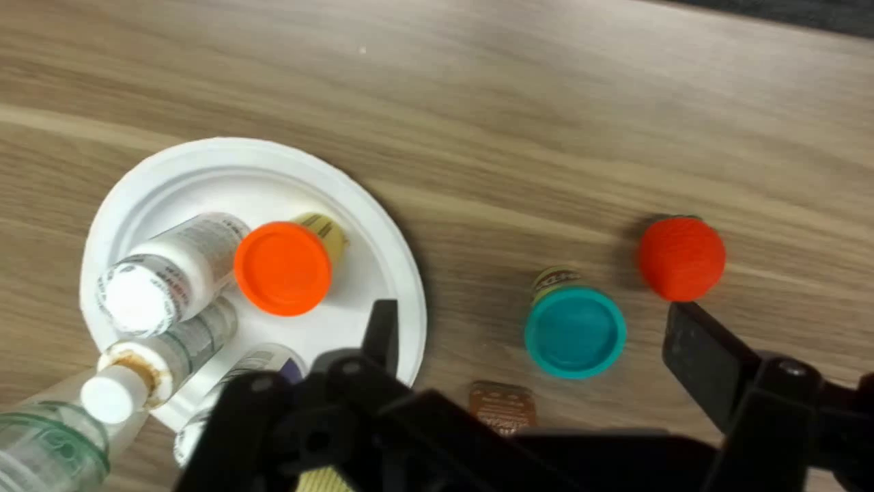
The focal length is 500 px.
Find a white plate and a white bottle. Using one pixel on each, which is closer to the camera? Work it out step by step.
White plate: pixel (404, 273), depth ~ 29.6 cm
White bottle: pixel (179, 269), depth ~ 25.2 cm
Depths: 25.2 < 29.6
Closer to the camera: white bottle
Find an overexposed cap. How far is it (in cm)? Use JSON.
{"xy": [137, 297], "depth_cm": 24.1}
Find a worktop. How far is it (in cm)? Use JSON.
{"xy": [519, 89], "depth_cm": 27.7}
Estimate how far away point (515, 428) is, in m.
0.29
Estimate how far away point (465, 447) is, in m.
0.08
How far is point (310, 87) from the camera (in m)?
0.29
